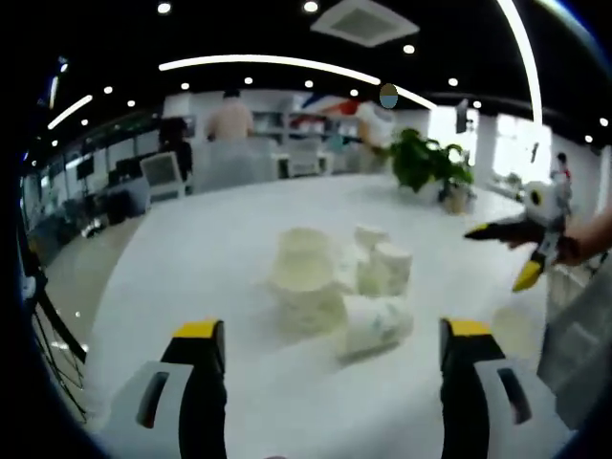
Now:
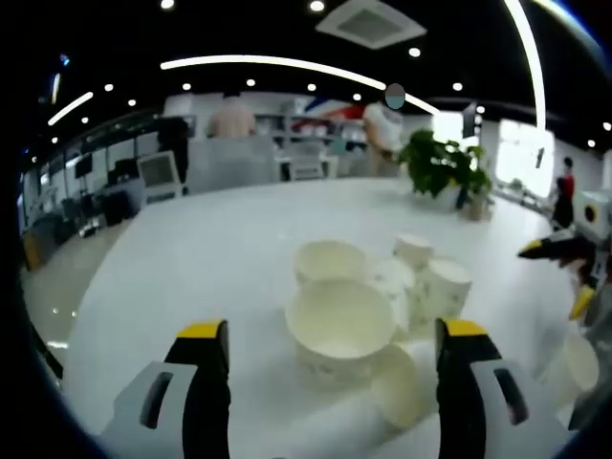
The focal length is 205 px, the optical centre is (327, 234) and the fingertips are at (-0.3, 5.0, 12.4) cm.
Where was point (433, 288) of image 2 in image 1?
[377, 262]
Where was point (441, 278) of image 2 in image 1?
[382, 254]
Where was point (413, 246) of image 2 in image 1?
[370, 232]
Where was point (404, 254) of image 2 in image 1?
[361, 239]
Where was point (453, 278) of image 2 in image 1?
[393, 254]
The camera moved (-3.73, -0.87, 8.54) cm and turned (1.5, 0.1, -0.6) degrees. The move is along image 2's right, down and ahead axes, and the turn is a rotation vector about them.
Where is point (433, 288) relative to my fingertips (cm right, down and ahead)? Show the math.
Match in image 1: (377, 262)
Lens distortion: too large to triangulate
Depth by eye ≈ 17.4 cm
Right of the camera ≈ 10.3 cm
Down from the camera ≈ 5.2 cm
Offset = (right, down, depth) - fingertips = (10.3, 5.2, 17.4) - (-0.3, 5.0, 12.4) = (10.6, 0.2, 5.0) cm
Is that point where the fingertips would close? no
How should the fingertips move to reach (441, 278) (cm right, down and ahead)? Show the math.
Match in image 1: (382, 254)
Lens distortion: too large to triangulate
Depth by eye ≈ 16.9 cm
Right of the camera ≈ 10.8 cm
Down from the camera ≈ 4.2 cm
Offset = (right, down, depth) - fingertips = (10.8, 4.2, 16.9) - (-0.3, 5.0, 12.4) = (11.1, -0.8, 4.5) cm
Is that point where the fingertips would close? no
